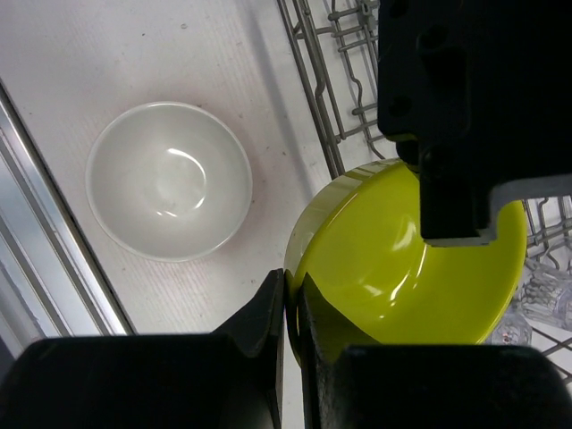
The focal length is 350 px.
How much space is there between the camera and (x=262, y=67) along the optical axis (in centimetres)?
31.0

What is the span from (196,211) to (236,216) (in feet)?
0.161

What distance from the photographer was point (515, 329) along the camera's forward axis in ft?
1.019

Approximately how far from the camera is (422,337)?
0.581ft

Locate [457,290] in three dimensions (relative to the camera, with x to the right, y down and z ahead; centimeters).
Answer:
(8.4, 3.6, 17.9)

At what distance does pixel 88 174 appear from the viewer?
0.242 meters

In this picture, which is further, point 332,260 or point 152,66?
point 152,66

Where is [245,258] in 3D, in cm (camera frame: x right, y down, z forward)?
(-4.5, 3.6, 33.2)

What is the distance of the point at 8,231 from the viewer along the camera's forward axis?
0.283 meters

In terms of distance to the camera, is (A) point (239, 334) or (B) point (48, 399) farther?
(A) point (239, 334)

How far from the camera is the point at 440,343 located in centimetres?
3.3

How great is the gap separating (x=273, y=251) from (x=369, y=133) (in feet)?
0.476

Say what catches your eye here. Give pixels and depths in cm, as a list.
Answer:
- white-inside bowl (171, 179): 30.3 cm

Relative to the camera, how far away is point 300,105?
321 millimetres

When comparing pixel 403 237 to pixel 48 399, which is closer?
pixel 48 399

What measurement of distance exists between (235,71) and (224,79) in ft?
0.040

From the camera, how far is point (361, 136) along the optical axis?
33.6 cm

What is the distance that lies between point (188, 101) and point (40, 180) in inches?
5.36
